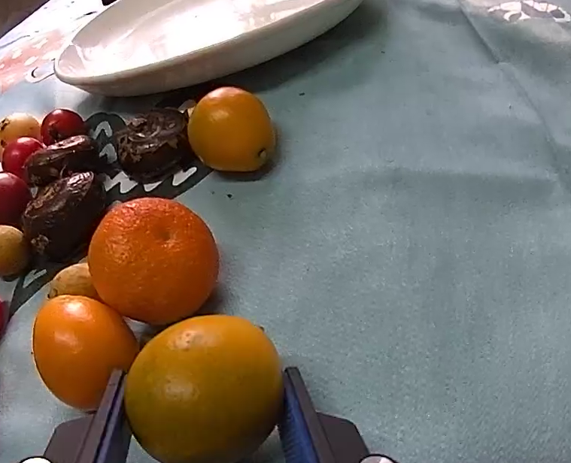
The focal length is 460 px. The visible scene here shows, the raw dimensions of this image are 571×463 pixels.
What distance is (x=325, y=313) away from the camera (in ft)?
0.472

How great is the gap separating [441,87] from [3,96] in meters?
0.412

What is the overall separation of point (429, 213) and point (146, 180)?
0.141 m

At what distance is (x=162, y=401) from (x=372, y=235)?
0.308ft

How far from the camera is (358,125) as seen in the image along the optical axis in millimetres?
203

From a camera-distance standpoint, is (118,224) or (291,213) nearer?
(118,224)

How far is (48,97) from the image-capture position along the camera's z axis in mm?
347

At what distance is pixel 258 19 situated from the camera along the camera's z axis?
313 millimetres

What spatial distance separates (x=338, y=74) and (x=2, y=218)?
194 millimetres

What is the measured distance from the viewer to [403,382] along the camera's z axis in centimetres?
12.1

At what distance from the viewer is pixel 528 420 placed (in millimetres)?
103

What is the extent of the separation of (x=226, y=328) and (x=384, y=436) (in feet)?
0.169

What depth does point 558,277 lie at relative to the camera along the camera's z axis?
0.419ft

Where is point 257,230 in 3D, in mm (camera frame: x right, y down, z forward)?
(-11, 0, 178)

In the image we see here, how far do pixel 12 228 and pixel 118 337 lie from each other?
0.113 meters

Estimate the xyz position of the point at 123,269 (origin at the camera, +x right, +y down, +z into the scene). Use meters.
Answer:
(-0.051, 0.012, 0.139)

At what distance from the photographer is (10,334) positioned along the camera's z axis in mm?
174

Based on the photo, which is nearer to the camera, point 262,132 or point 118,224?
point 118,224

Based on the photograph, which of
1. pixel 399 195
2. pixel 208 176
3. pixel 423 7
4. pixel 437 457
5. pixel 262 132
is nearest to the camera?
pixel 437 457

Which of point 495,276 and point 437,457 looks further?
point 495,276

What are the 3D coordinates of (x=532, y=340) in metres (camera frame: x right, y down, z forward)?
(0.072, 0.029, 0.117)

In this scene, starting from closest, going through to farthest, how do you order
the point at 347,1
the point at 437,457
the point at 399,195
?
the point at 437,457 < the point at 399,195 < the point at 347,1

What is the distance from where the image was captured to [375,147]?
191 millimetres
